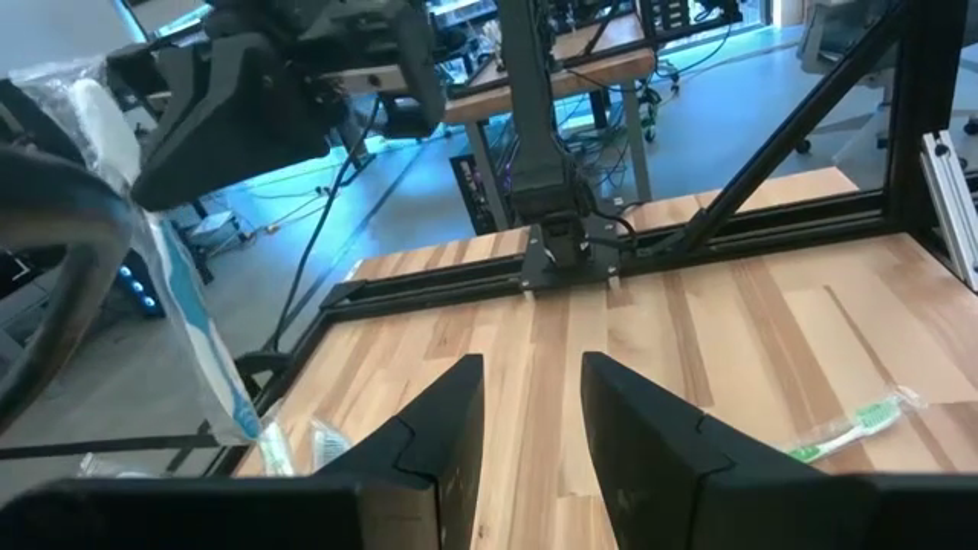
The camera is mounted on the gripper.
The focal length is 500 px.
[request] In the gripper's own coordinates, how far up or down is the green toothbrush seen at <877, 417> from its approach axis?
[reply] It's 16.3 cm down.
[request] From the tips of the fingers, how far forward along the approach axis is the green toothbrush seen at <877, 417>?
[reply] Roughly 20.9 cm ahead of the tips.
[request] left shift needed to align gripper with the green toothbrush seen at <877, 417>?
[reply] No.
